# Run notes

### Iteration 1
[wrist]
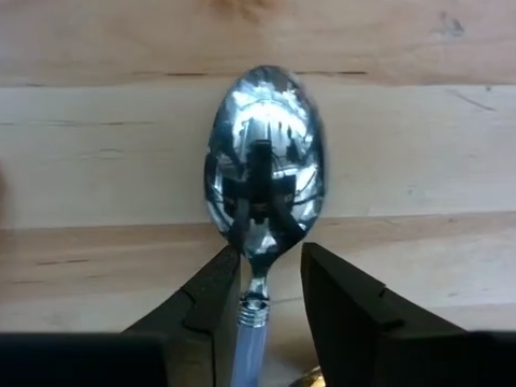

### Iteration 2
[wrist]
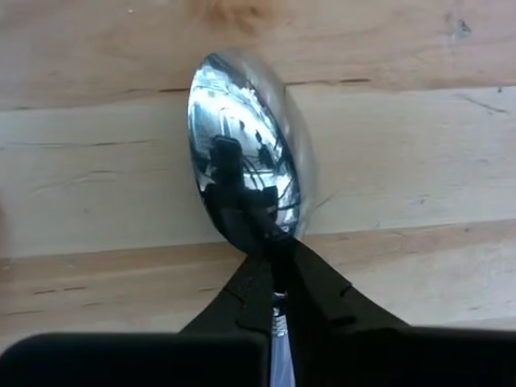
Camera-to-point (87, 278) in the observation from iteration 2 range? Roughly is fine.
Approx. 10 cm.
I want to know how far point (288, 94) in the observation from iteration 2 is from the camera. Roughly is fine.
Approx. 9 cm.
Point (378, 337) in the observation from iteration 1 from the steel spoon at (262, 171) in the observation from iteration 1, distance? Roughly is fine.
Approx. 5 cm.
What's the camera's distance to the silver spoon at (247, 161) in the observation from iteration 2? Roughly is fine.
Approx. 8 cm.
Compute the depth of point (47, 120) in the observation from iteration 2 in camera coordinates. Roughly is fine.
Approx. 8 cm.
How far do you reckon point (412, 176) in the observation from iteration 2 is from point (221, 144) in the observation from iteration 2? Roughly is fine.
Approx. 6 cm.
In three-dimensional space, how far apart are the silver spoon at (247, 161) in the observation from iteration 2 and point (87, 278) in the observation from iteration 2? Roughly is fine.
Approx. 6 cm.
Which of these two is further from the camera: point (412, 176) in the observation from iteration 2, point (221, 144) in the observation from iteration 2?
Point (412, 176) in the observation from iteration 2.
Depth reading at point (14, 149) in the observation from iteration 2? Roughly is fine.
Approx. 8 cm.
